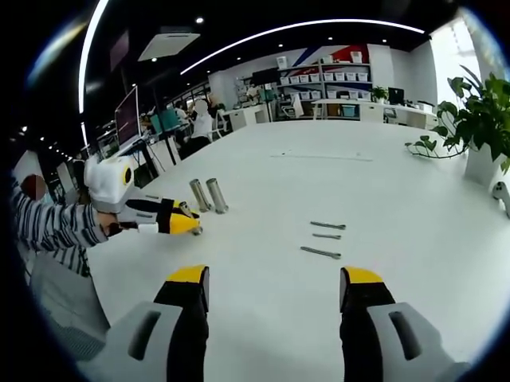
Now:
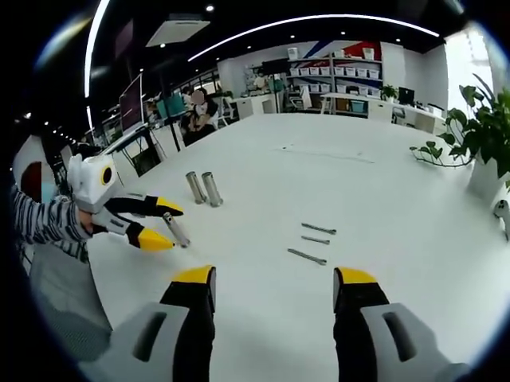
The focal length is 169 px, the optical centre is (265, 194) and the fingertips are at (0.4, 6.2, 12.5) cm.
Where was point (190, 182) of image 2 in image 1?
[194, 190]
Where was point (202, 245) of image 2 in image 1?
[209, 250]
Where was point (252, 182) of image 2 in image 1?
[256, 187]
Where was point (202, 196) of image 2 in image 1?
[207, 204]
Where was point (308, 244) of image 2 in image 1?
[320, 240]
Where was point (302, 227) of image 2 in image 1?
[311, 225]
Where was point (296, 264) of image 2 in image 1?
[308, 261]
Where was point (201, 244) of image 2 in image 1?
[208, 249]
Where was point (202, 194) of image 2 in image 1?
[207, 202]
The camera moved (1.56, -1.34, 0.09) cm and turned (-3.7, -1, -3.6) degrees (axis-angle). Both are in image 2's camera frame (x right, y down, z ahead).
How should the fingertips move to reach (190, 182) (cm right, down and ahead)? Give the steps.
Match in image 1: (194, 190)
Lens distortion: small
Corrected for the turn = (194, 190) rotated by (3.7, 1, 3.6) degrees = (198, 175)
Disparity in x = 198 - 190 = 8 px, too small to triangulate
Estimated depth ≈ 29.4 cm
Right of the camera ≈ -14.1 cm
Down from the camera ≈ -2.2 cm
Offset = (right, down, depth) - fingertips = (-14.1, -2.2, 29.4) - (0.4, 6.2, 12.5) = (-14.5, -8.4, 16.9) cm
Would closing now pinch that exact spot? no
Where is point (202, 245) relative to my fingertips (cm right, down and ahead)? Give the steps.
Match in image 1: (209, 250)
Lens distortion: too large to triangulate
Estimated depth ≈ 23.2 cm
Right of the camera ≈ -9.4 cm
Down from the camera ≈ 7.6 cm
Offset = (right, down, depth) - fingertips = (-9.4, 7.6, 23.2) - (0.4, 6.2, 12.5) = (-9.8, 1.4, 10.7) cm
Would closing now pinch that exact spot? no
